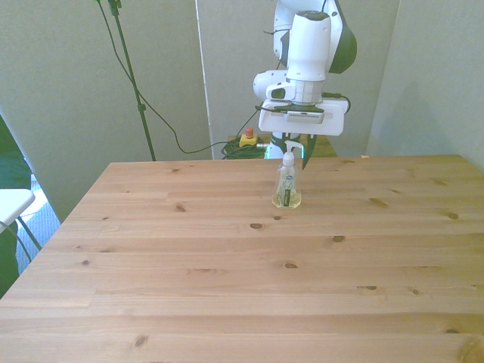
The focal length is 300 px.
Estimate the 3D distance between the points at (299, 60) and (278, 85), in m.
0.076
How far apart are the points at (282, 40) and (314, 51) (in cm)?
10.5
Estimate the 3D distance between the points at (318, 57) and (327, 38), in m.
0.039
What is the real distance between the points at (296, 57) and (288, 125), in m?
0.149
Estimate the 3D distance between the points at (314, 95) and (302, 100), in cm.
2.6
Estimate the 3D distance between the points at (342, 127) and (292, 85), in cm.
15.4
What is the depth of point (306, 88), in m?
0.634
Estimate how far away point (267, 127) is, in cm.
71.0
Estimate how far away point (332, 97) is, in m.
0.674
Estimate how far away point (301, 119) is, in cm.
69.3
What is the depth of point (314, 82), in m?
0.631
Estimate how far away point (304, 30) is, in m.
0.591
